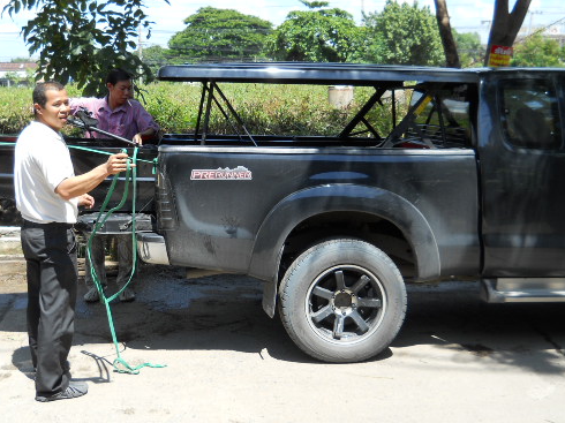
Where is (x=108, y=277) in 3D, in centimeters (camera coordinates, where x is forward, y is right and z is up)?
(678, -164, -62)

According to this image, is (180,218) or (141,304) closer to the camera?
(180,218)

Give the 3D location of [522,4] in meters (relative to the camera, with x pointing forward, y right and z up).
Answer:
(8.76, 2.89, 2.50)

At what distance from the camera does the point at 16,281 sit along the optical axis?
6.61m

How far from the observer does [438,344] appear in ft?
17.4

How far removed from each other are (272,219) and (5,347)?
84.8 inches

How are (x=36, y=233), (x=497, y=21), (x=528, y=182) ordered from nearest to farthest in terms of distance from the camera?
(x=36, y=233) < (x=528, y=182) < (x=497, y=21)

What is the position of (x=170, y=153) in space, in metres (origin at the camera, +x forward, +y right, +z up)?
(4.60, -0.72, 0.37)

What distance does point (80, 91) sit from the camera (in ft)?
27.2

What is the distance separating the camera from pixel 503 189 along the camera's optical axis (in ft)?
15.9

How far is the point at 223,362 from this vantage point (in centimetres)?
487

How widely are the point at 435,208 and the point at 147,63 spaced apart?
14.5ft

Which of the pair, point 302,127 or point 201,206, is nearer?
point 201,206

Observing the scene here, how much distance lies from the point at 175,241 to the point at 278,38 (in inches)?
2196

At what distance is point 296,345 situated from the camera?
15.9ft

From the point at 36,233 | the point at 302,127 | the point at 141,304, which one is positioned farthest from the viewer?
the point at 302,127

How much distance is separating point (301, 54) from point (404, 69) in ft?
178

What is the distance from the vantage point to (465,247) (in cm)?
486

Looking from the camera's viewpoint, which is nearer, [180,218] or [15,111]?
[180,218]

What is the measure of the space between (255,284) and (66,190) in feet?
9.92

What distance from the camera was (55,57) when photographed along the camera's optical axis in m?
7.55

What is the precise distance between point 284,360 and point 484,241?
1.57m

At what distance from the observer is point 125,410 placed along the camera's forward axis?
412cm
